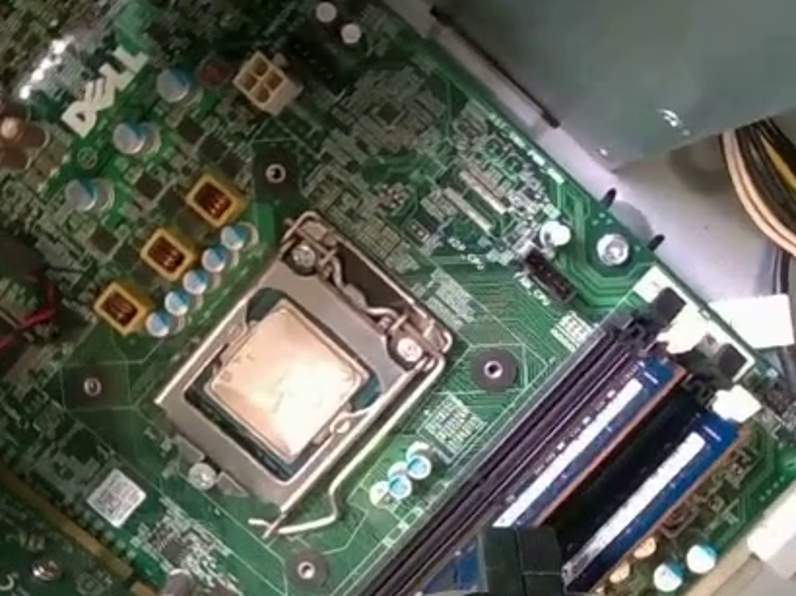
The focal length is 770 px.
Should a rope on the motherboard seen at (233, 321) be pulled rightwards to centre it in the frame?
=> yes
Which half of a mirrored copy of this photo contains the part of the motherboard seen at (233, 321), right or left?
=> right
